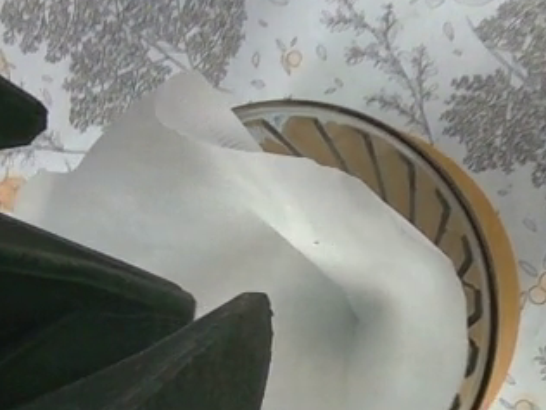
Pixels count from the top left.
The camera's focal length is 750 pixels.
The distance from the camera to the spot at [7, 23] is 16.9 in.
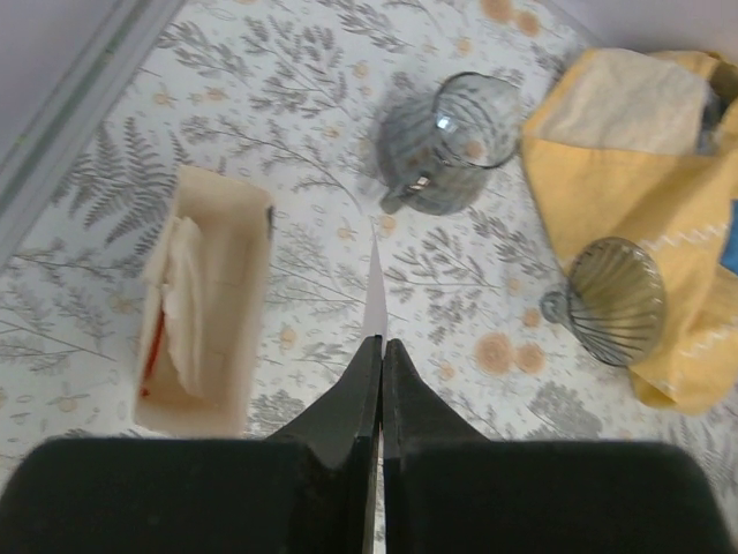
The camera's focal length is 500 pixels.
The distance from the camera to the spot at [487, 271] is 18.4 in.
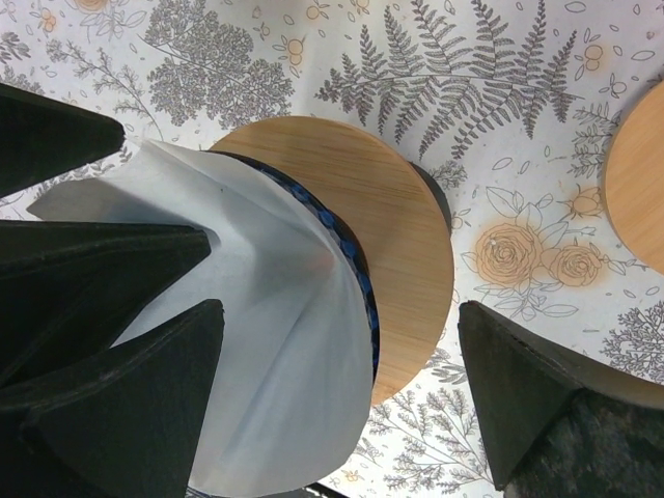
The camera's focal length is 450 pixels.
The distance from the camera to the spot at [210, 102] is 13.1 in.
